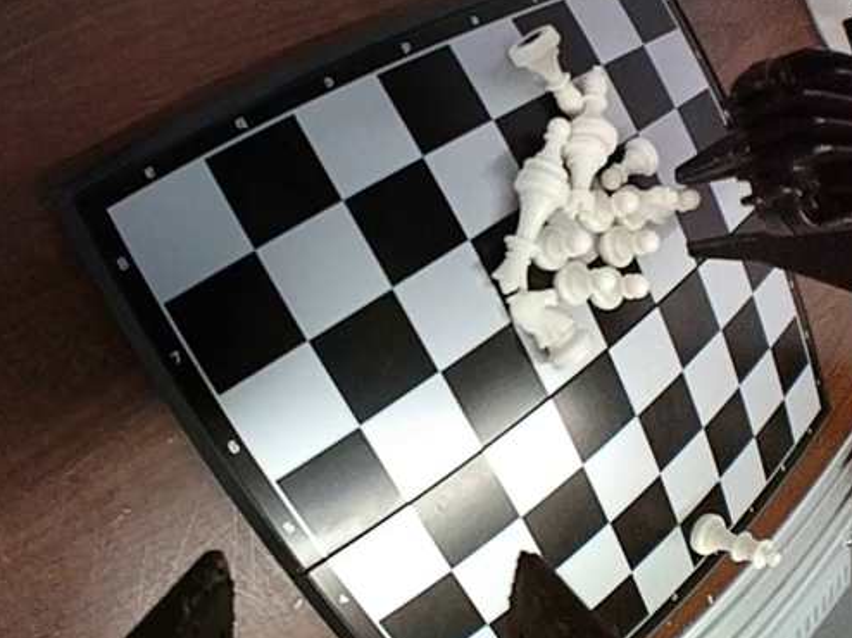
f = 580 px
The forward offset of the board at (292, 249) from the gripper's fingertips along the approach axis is 3.9 inches.
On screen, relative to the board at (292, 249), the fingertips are lower.
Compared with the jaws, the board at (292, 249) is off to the left.
